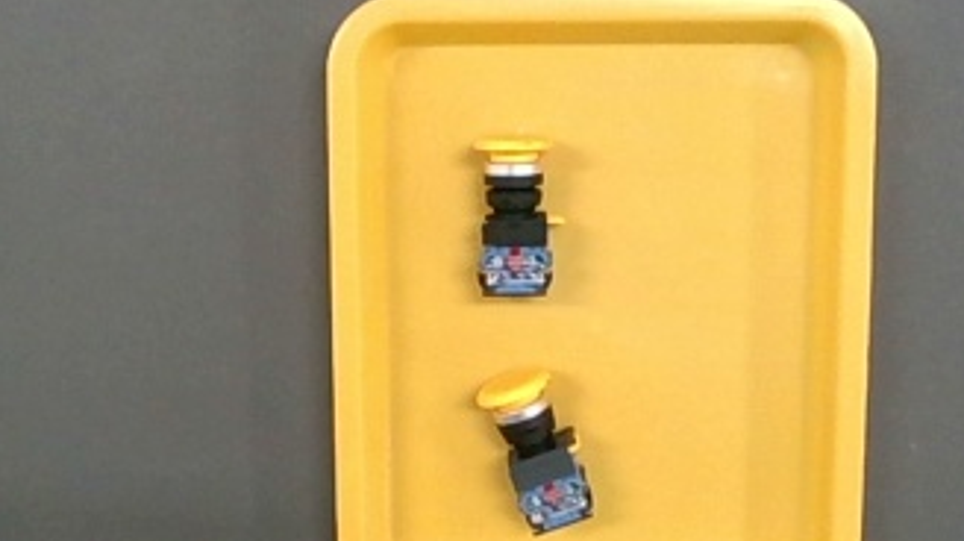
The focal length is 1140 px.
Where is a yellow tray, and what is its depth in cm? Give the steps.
Location: (706, 116)
Edge pixels: (333, 323), (865, 323)
Apparent size = 865 - 333 = 532 px
True size ~ 26.4 cm
Distance from the camera = focal length * true size / apparent size = 1140 * 26.4 / 532 = 56.6 cm
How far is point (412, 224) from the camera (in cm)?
58.8
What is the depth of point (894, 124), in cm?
57.0
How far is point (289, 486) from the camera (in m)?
0.611
